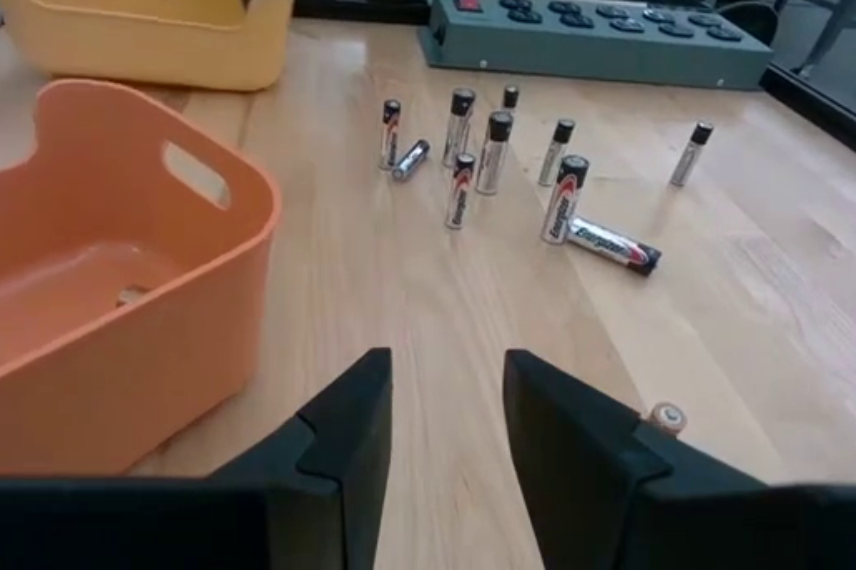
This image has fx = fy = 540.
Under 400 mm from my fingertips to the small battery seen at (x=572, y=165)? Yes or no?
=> Yes.
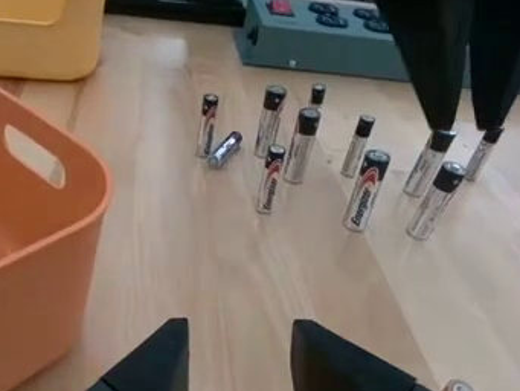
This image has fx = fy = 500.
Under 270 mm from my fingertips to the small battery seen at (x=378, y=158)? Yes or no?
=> Yes.
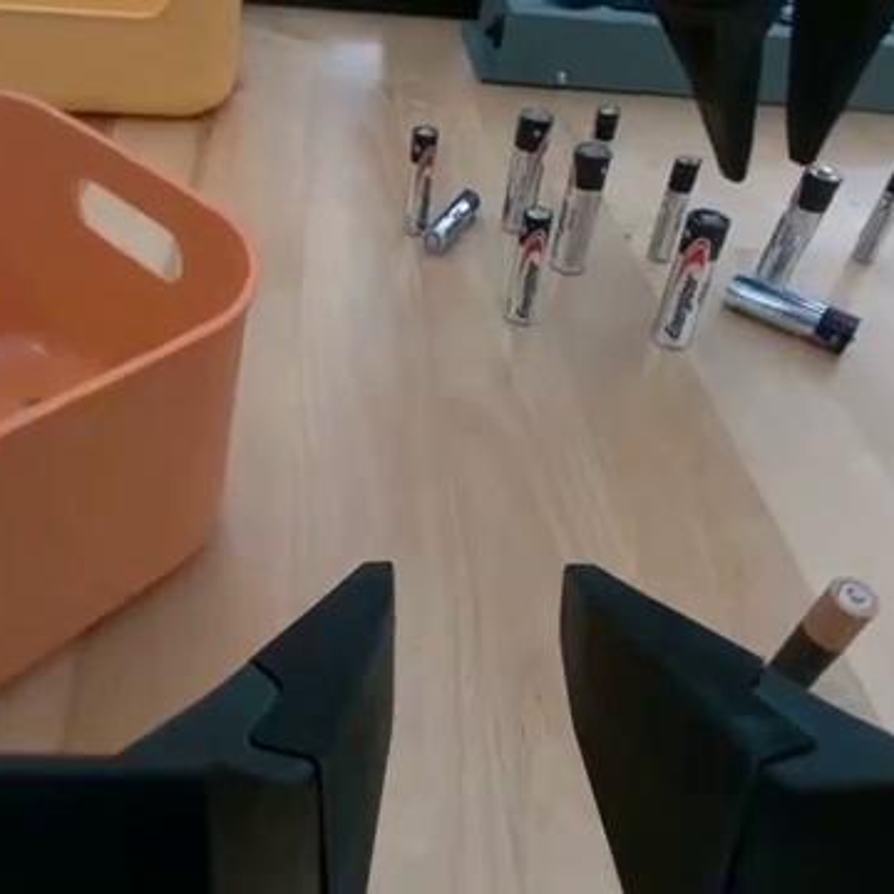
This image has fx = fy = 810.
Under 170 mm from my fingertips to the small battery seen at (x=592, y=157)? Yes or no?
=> No.
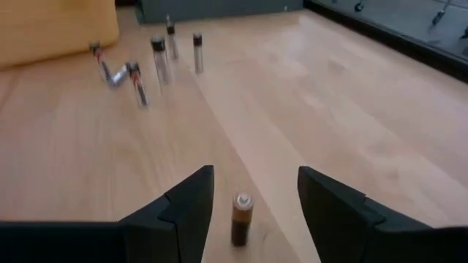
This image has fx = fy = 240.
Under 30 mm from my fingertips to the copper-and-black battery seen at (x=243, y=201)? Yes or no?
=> Yes.
